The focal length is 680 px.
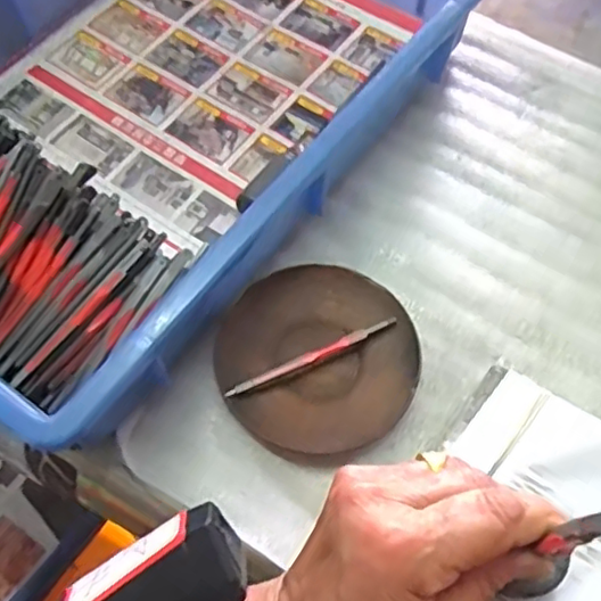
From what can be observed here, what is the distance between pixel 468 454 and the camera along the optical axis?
32.4 centimetres

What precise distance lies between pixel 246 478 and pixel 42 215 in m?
0.180

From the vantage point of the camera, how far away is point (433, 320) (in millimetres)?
418

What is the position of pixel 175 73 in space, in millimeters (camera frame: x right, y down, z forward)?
(-94, -170, 515)

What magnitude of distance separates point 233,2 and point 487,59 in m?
0.206

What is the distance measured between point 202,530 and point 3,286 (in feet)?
0.677

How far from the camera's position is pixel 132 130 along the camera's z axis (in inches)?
19.27

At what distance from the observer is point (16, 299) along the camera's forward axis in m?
0.372

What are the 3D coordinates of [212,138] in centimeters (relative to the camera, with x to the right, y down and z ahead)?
(-6.3, -11.4, 48.4)

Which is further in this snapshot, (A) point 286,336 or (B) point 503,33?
(B) point 503,33

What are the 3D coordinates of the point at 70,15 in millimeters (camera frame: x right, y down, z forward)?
(-178, -220, 531)

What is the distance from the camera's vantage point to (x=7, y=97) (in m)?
0.499

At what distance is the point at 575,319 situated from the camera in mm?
426

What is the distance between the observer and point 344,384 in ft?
1.316

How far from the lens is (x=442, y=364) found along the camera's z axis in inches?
15.98

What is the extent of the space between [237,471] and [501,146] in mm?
293

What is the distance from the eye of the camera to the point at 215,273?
1.154 ft

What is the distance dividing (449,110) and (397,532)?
357 millimetres

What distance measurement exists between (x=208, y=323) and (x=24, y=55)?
10.60 inches

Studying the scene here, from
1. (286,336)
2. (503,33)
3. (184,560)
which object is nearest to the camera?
(184,560)

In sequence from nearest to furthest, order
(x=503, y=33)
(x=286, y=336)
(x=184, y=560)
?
(x=184, y=560)
(x=286, y=336)
(x=503, y=33)
